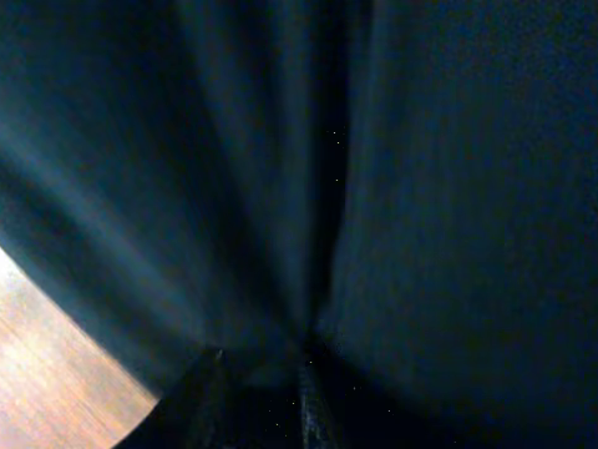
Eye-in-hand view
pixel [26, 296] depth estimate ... 0.146 m
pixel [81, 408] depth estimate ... 0.156 m
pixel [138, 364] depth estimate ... 0.136 m
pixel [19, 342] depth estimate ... 0.157 m
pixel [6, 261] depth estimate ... 0.146 m
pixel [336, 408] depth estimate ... 0.066 m
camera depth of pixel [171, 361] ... 0.131 m
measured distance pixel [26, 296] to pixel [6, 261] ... 0.016 m
